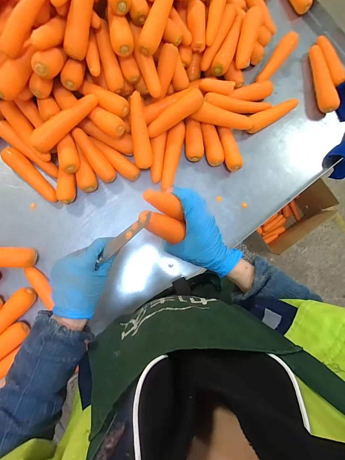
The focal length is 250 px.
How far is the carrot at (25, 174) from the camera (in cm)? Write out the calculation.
Endpoints: (3, 148), (57, 200)
Real span ~ 18.0 cm
Span in pixels = sqrt((57 - 3)**2 + (200 - 148)**2) = 75 px
Depth = focal length * real span / span in pixels = 250 * 18.0 / 75 = 60.0 cm
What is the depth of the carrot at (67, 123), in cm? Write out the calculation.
Endpoints: (34, 148), (91, 94)
Real span ~ 17.4 cm
Span in pixels = sqrt((91 - 34)**2 + (148 - 94)**2) = 79 px
Depth = focal length * real span / span in pixels = 250 * 17.4 / 79 = 55.1 cm
